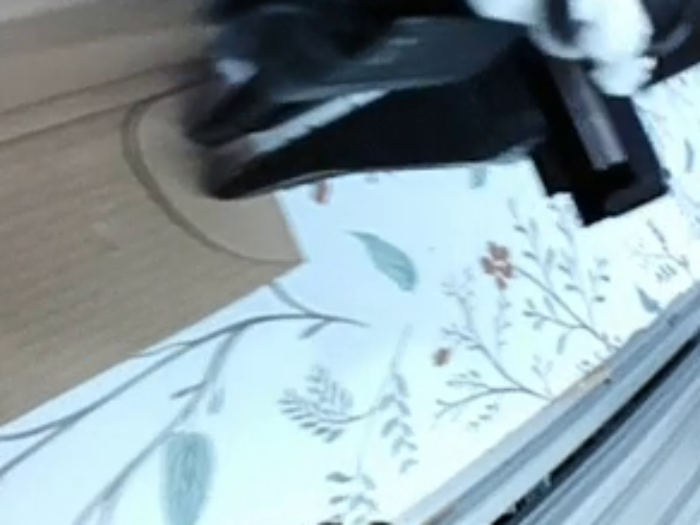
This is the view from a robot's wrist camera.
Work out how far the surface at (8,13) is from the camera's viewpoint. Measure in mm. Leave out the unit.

118

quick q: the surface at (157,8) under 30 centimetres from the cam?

yes

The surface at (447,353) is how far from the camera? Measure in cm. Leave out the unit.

27.0

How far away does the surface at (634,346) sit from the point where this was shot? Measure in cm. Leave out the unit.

36.1

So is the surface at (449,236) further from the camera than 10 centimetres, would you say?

yes

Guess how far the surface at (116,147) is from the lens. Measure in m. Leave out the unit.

0.195

